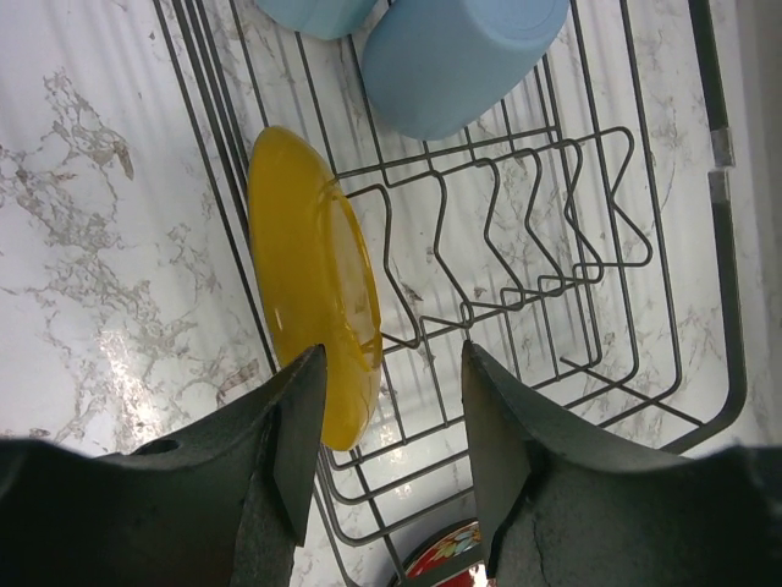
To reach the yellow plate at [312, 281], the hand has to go left.
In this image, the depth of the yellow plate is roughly 18 centimeters.
